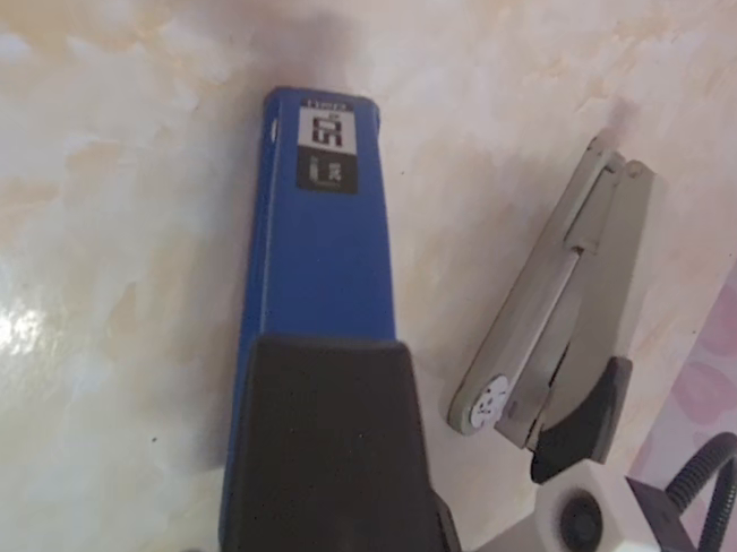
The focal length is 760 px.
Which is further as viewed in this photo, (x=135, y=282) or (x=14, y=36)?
(x=135, y=282)

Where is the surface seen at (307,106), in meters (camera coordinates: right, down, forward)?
(-0.017, -0.043, 0.200)

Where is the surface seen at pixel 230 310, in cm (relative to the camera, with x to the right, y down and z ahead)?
(-4.4, 0.9, 24.1)

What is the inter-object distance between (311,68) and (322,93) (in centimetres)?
1.4

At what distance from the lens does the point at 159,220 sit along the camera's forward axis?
0.20 meters

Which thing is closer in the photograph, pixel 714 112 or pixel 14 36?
pixel 14 36

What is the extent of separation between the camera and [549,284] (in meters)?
0.39

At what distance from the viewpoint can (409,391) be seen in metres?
0.11

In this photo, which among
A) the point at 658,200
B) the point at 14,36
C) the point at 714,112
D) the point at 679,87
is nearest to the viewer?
the point at 14,36

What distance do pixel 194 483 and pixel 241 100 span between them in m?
0.13

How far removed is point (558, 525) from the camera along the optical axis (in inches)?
11.58

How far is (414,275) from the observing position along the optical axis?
310 millimetres

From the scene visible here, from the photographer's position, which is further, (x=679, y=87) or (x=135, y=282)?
(x=679, y=87)

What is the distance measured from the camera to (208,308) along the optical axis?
0.768ft

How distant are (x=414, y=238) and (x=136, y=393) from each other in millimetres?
120

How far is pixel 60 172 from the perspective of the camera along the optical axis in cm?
17.5

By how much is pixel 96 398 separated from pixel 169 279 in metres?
0.04

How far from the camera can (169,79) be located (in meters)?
0.18

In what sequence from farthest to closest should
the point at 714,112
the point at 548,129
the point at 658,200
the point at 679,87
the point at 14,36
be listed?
the point at 714,112
the point at 679,87
the point at 658,200
the point at 548,129
the point at 14,36

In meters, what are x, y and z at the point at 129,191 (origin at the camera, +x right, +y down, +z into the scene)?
(-0.062, -0.021, 0.191)

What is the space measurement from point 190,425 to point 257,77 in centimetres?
11.3

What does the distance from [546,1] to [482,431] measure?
236mm

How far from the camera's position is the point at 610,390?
14.13 inches
